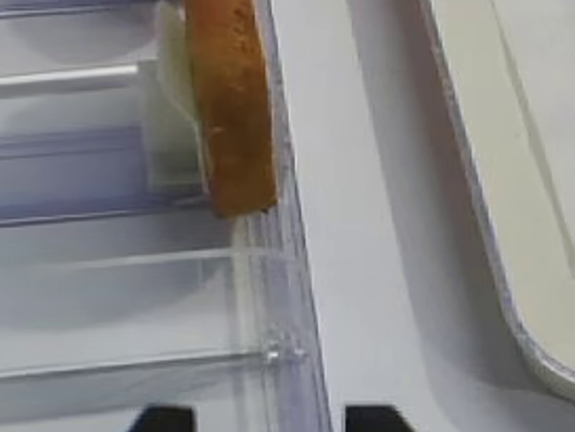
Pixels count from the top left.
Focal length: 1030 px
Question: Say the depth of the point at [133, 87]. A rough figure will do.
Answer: Roughly 42 cm

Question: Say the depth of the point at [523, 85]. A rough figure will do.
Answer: Roughly 40 cm

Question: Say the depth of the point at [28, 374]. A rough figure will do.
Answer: Roughly 34 cm

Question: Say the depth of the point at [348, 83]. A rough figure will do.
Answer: Roughly 41 cm

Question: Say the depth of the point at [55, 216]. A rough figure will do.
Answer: Roughly 38 cm

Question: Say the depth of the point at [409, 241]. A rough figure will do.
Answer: Roughly 37 cm

